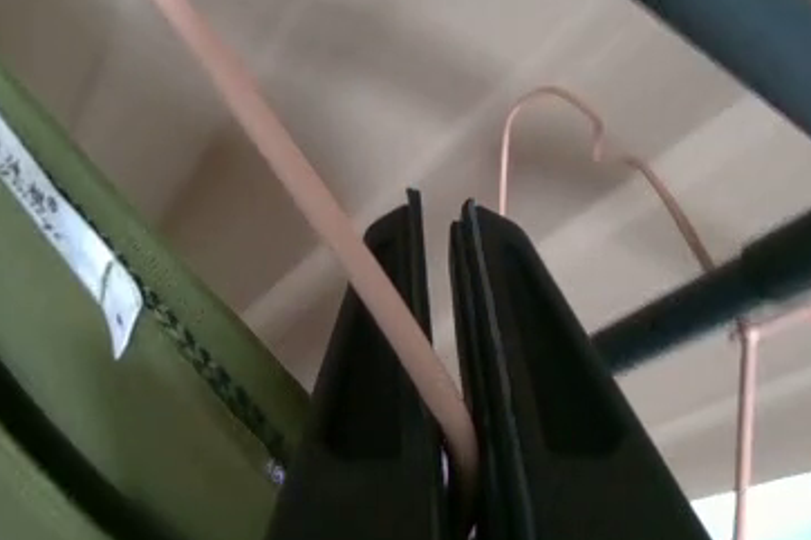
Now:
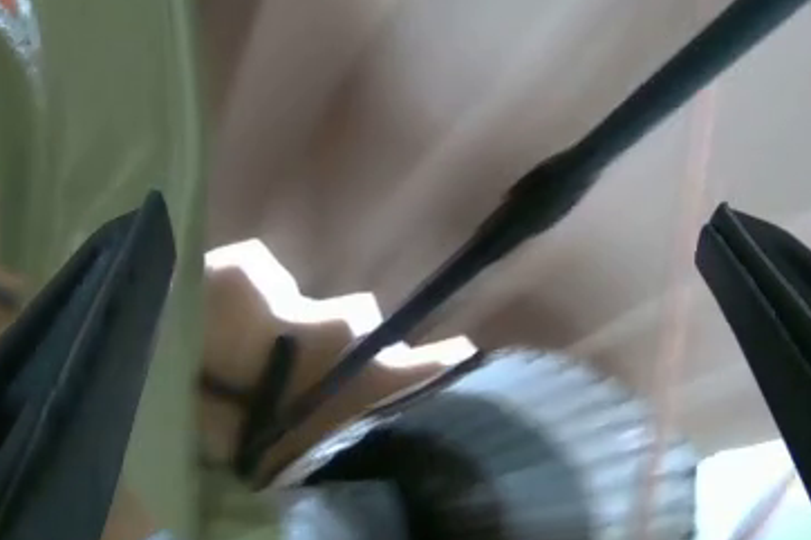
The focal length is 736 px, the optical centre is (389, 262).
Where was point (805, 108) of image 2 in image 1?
[583, 271]
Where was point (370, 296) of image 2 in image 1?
hidden
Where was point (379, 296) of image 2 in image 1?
hidden
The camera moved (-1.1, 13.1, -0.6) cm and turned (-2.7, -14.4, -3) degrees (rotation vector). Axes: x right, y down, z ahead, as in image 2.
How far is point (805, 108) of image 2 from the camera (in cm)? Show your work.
Same point in image 1: (583, 271)
Lens distortion: small
With the camera's turn undone = (583, 271) rotated by (2.7, 14.4, 3) degrees = (800, 252)
Shift in y = 252 − 108 = 144 px
Pixels from centre = 252 − 262 = -10 px
Depth = (focal length × move down − pixels from centre × move ahead) ÷ shift = (736 × 13.1 − (-10) × (-0.6)) ÷ 144 = (9641.6 − 6) ÷ 144 = 9635.6 ÷ 144 = 66.9 cm
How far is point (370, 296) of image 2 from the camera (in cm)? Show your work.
Same point in image 1: hidden, so can't triangulate
Depth by eye ≈ 114.8 cm
